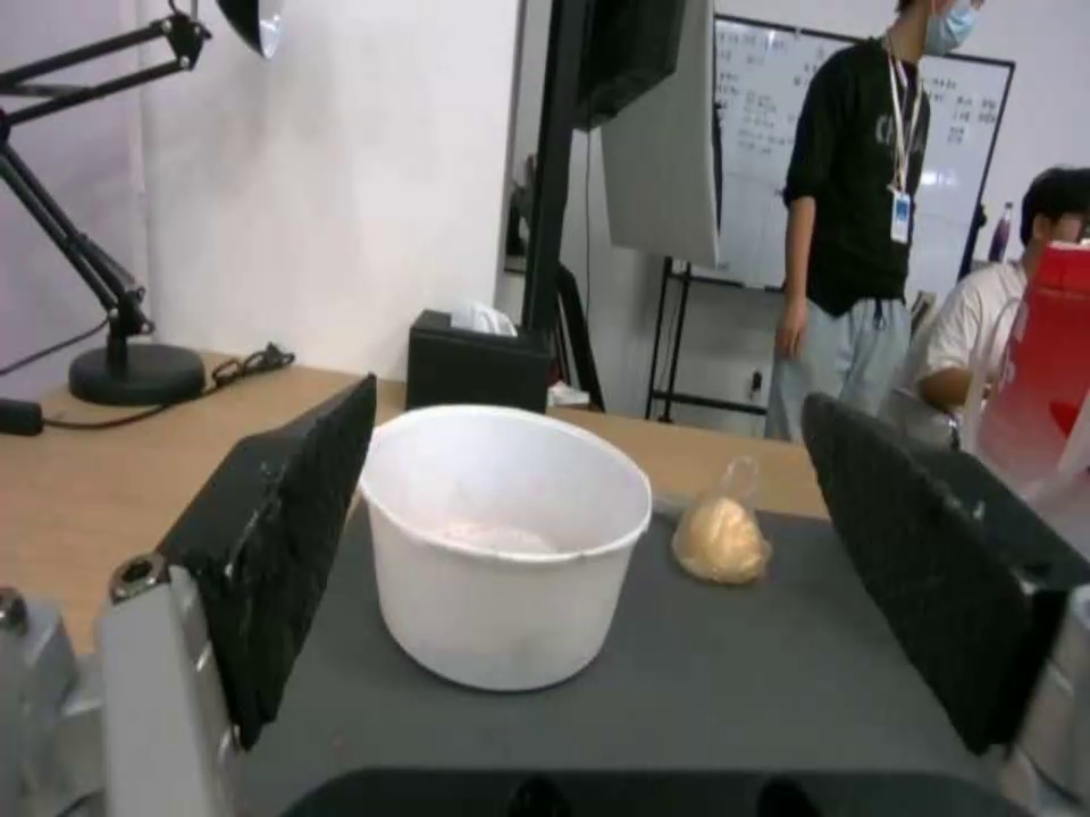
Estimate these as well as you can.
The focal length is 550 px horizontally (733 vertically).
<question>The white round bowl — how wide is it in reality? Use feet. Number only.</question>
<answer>0.6</answer>
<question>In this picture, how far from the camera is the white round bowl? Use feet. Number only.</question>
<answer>1.8</answer>
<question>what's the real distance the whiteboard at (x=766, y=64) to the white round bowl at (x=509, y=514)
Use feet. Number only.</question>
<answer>9.2</answer>
